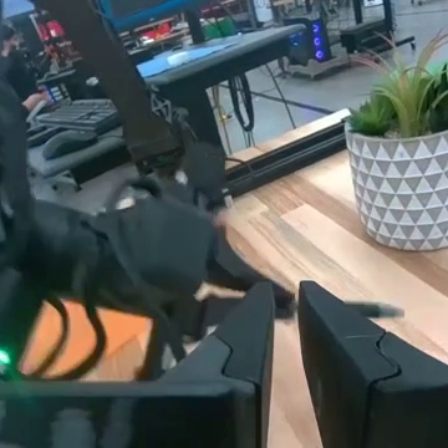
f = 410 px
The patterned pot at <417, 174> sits 30 centimeters from the gripper's fingertips.
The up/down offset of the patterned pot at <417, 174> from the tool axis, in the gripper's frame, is 3 centimeters down.
